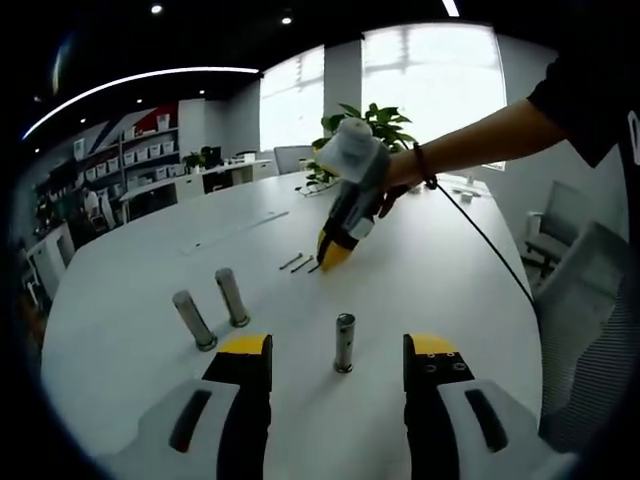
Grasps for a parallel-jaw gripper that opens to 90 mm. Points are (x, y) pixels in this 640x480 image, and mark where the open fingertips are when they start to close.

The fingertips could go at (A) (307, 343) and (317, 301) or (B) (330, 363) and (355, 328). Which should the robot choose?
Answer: B

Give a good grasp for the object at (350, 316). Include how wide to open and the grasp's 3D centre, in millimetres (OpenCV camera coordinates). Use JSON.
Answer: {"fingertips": [[321, 343], [366, 345]], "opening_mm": 35, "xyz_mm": [8, 78, 151]}

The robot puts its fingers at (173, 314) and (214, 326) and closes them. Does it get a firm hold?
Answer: Yes

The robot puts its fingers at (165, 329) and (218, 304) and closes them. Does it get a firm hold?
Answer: Yes

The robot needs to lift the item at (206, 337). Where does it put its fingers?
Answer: [[176, 330], [210, 312]]

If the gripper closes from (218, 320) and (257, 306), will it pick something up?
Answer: No

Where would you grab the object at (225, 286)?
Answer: [[213, 303], [249, 291]]

